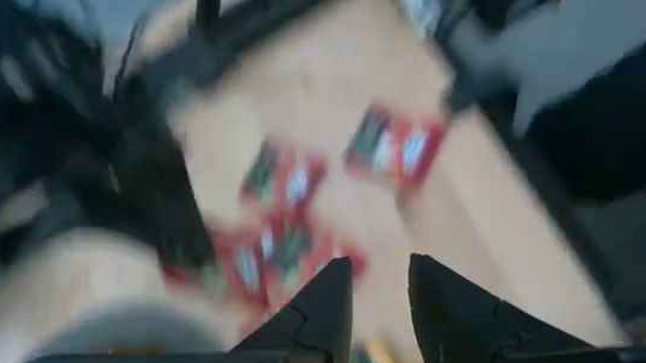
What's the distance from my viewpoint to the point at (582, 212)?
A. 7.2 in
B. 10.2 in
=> B.
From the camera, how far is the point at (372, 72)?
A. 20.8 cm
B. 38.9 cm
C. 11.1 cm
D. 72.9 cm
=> B.
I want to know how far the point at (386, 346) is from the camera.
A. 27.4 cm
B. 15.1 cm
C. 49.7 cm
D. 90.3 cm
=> A.
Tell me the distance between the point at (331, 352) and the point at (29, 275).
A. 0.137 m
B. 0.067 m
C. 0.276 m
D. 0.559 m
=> D.
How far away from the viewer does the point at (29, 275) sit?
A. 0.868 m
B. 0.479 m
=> B.
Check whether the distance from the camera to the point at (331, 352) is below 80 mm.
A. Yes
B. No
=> A.
